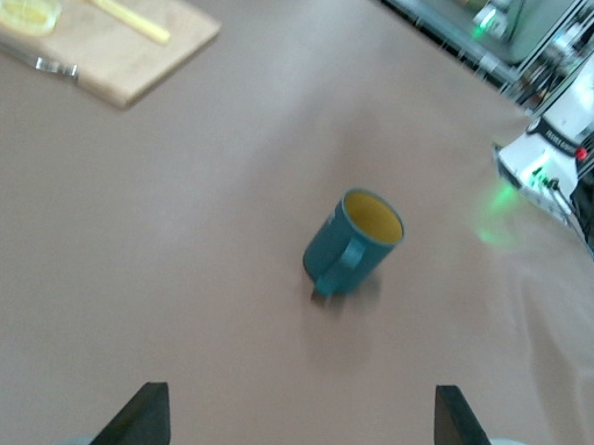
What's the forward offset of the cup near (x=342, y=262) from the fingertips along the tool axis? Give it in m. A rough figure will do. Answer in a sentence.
The cup near (x=342, y=262) lies ahead of the gripper tips, along the gripper axis, by 0.28 m.
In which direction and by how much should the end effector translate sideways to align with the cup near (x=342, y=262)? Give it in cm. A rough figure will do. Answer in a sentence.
Relative to the jaws, the side-to-side position of the cup near (x=342, y=262) is 2 cm right.
